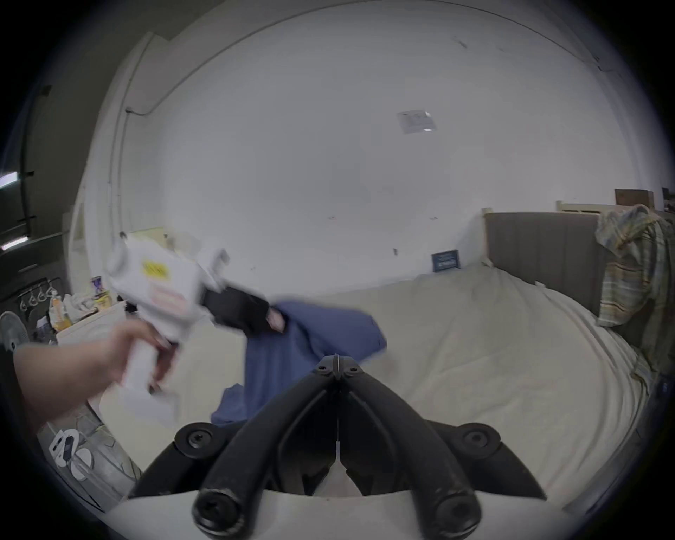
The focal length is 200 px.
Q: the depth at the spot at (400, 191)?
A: 1087mm
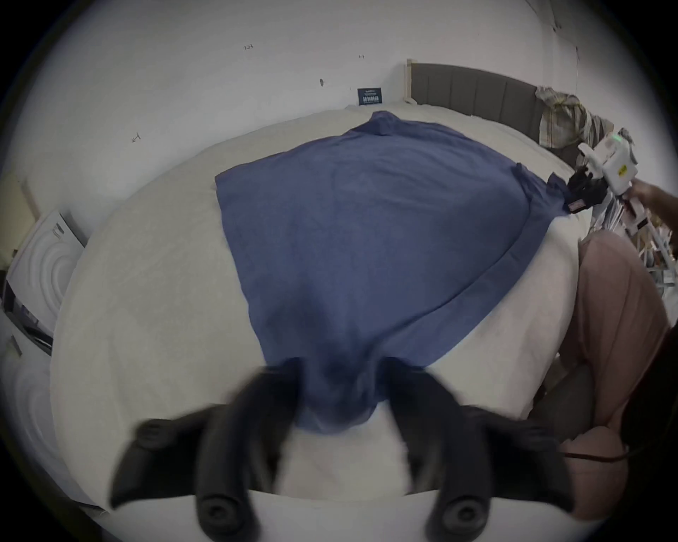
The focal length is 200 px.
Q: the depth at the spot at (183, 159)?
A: 685mm
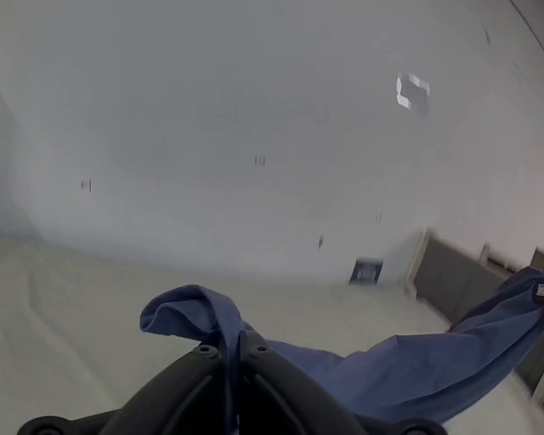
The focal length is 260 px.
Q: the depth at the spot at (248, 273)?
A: 1032mm
